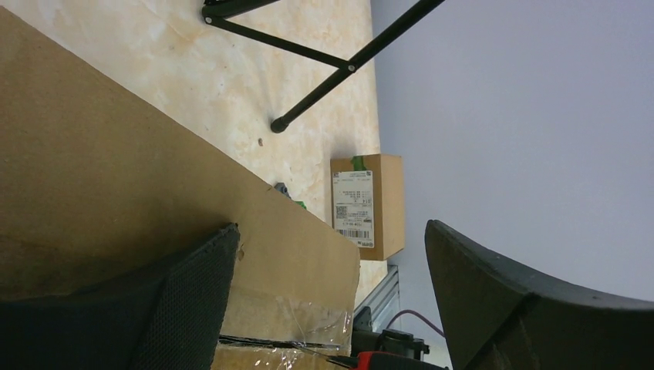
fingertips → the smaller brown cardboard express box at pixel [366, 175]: 42 cm
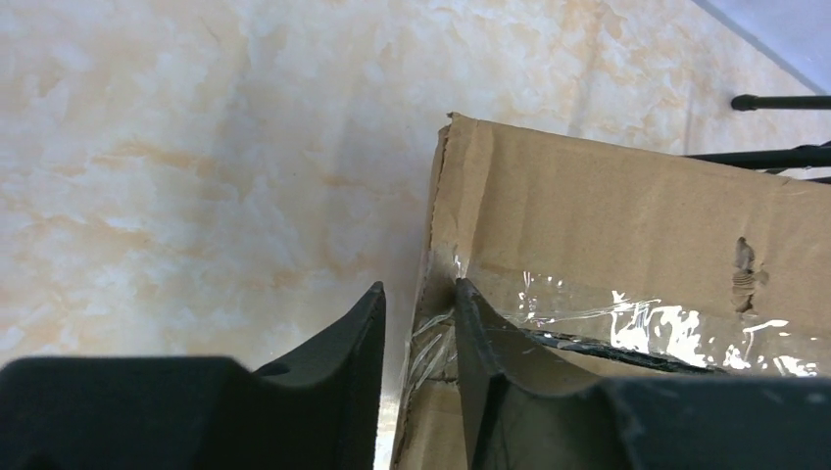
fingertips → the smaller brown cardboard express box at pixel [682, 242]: 12 cm
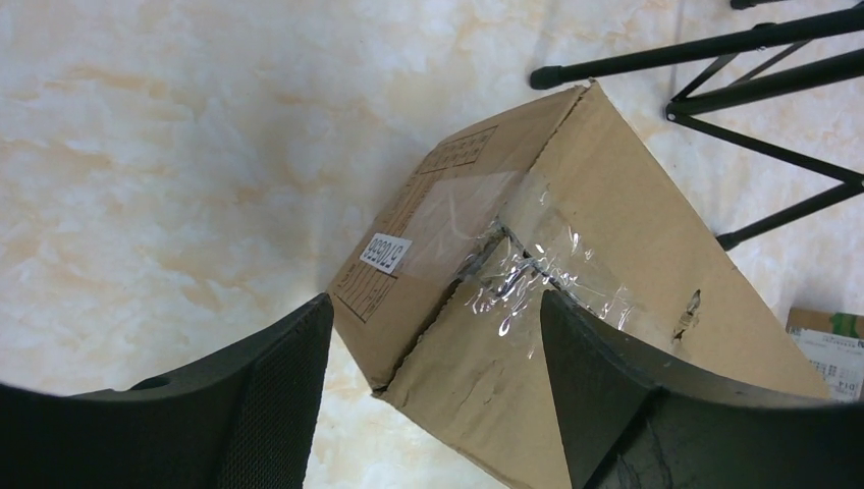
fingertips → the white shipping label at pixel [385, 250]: 10 cm
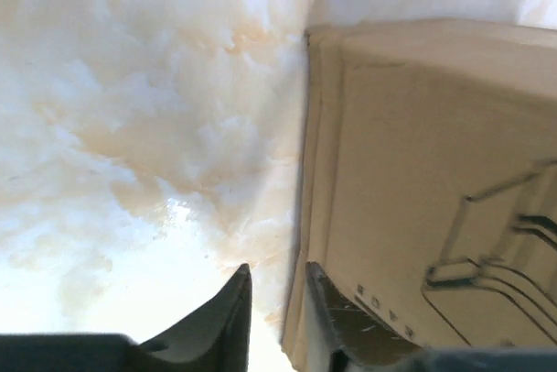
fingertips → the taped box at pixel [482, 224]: 7 cm
